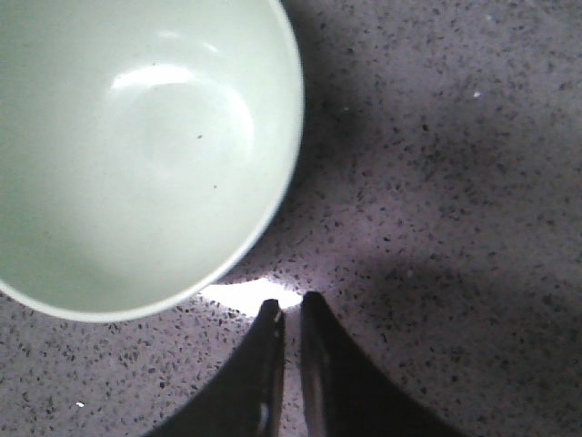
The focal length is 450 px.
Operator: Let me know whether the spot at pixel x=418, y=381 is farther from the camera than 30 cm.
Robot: No
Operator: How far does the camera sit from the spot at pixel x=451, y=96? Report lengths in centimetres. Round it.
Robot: 18 cm
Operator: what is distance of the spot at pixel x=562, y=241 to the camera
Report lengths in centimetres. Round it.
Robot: 17 cm
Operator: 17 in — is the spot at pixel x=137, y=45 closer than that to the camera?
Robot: Yes
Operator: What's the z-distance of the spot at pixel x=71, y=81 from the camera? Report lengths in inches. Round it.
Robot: 7 in
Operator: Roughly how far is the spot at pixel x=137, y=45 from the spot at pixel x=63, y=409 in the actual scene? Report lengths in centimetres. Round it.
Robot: 16 cm
